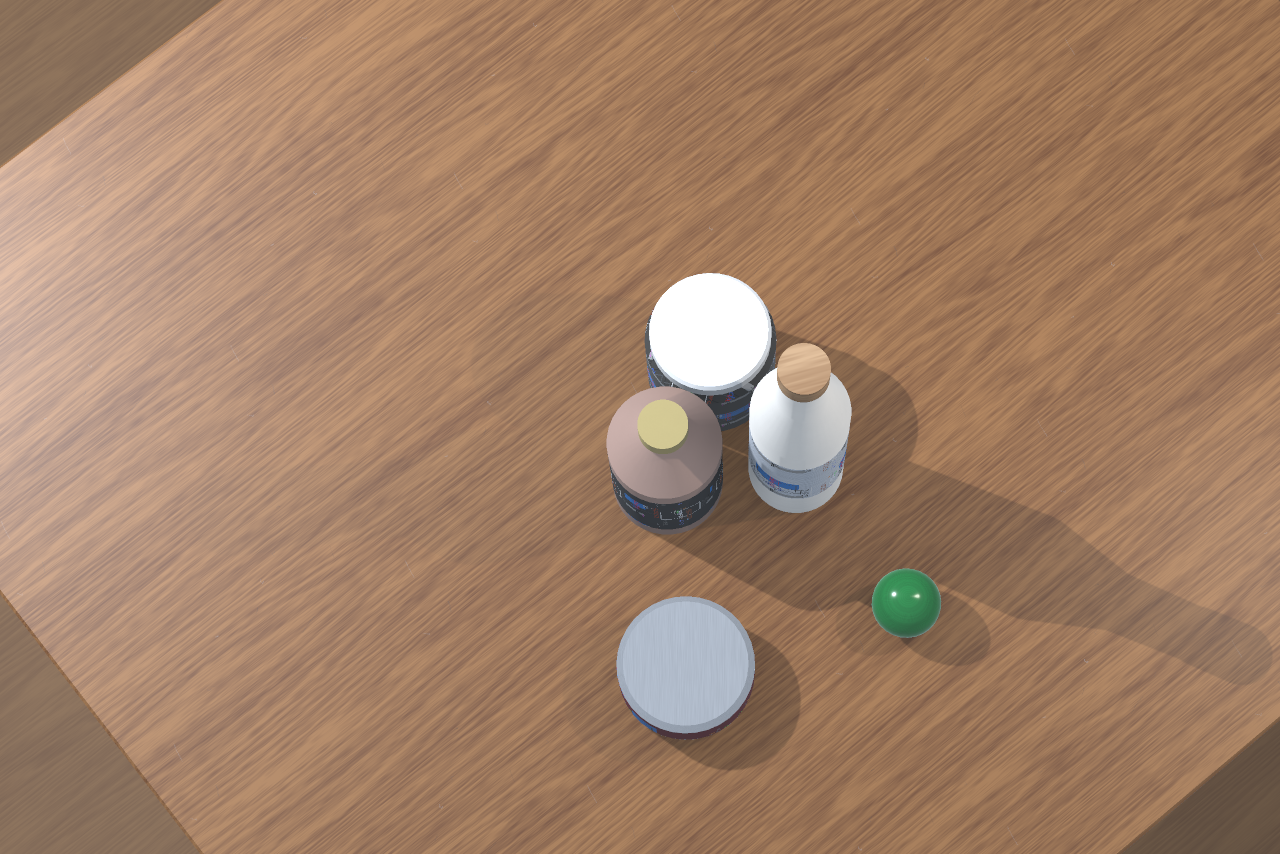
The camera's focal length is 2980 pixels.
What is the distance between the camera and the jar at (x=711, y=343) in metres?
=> 1.81 m
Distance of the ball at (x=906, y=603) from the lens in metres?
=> 1.82 m
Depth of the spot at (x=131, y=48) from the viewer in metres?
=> 2.65 m
